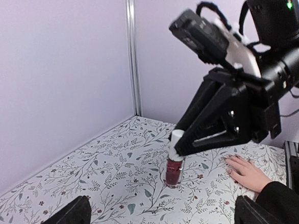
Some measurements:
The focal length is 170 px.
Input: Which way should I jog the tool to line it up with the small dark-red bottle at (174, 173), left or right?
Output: Right
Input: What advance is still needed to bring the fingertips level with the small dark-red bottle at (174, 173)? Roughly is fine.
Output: About 0.08 m
